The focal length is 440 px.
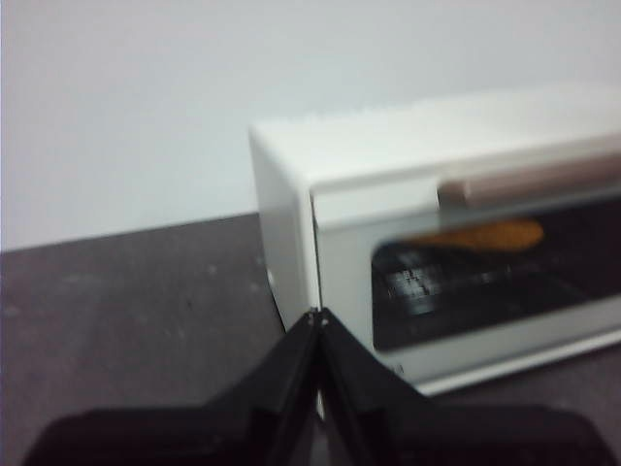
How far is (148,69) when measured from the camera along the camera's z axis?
0.65 metres

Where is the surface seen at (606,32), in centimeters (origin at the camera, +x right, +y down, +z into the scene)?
(51.4, -35.8, 78.2)

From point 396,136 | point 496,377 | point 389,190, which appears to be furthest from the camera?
point 496,377

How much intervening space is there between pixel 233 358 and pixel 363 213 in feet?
0.78

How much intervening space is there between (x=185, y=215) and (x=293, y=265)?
0.50 m

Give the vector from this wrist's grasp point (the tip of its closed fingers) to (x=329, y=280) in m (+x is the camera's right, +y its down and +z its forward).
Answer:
(0.006, -0.002, 0.136)

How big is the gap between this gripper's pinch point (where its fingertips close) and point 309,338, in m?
0.02

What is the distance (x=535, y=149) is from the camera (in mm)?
261

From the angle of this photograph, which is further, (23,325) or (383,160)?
(23,325)

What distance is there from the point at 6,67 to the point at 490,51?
0.74m

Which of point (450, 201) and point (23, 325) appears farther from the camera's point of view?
point (23, 325)

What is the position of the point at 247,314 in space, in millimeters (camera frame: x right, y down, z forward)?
(-76, 88, 479)

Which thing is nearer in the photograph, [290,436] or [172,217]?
[290,436]

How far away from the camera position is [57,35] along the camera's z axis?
60.6 cm

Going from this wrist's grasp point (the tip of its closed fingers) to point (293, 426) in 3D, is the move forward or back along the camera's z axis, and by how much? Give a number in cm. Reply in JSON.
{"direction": "back", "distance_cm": 3.9}

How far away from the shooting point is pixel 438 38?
720 mm

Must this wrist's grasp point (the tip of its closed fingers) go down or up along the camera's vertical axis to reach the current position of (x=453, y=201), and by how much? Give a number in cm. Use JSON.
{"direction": "up", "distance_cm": 4.8}

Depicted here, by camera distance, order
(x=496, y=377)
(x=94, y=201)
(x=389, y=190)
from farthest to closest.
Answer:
(x=94, y=201)
(x=496, y=377)
(x=389, y=190)

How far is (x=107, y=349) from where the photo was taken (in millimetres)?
442

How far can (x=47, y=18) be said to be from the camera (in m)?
0.60

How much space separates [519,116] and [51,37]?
0.61 m

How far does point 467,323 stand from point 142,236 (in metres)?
0.55

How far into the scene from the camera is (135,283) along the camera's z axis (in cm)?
56.1

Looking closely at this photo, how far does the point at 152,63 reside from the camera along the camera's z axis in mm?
644

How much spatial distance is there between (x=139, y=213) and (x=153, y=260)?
0.14 metres

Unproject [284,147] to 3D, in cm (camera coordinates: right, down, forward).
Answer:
(-2.3, -6.0, 30.6)

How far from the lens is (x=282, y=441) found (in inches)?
2.97
